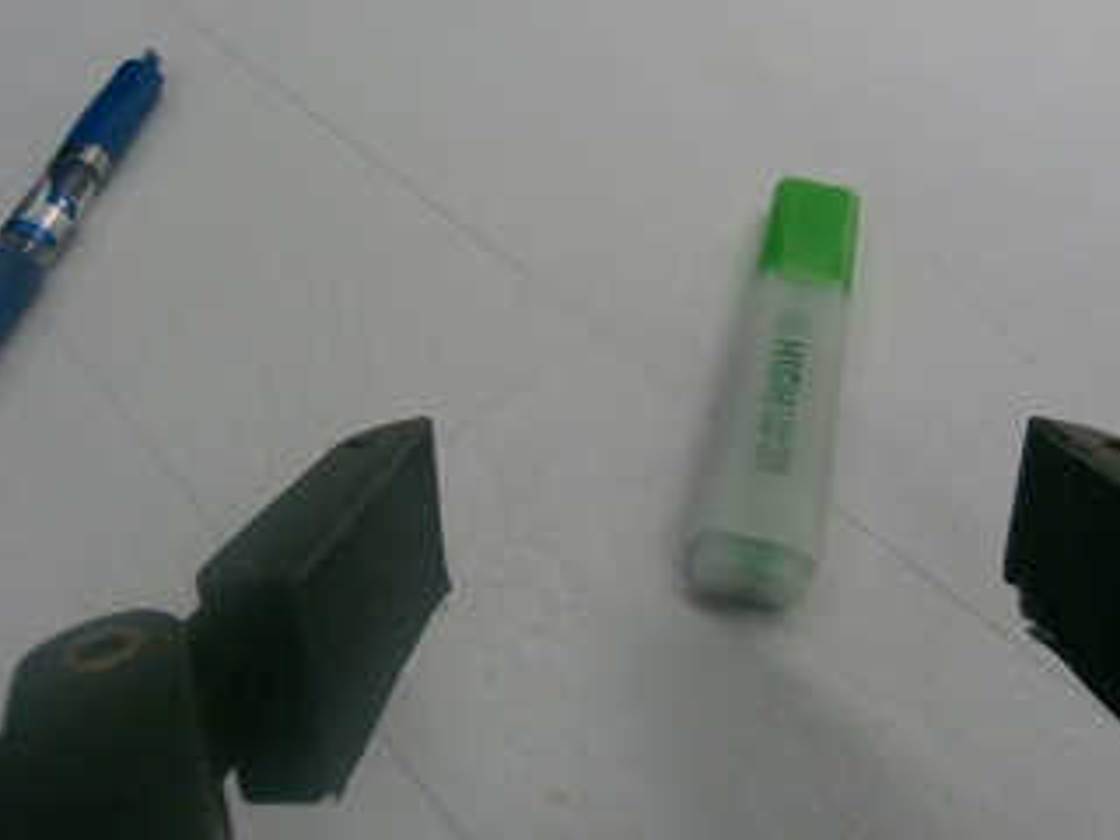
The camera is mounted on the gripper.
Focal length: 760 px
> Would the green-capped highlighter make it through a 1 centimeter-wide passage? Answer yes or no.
No.
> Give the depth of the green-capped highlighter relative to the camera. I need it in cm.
16.2 centimeters.
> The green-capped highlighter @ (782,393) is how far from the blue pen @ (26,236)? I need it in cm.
18.4 centimeters.
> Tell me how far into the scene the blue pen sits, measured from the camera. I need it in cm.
18.2 centimeters.
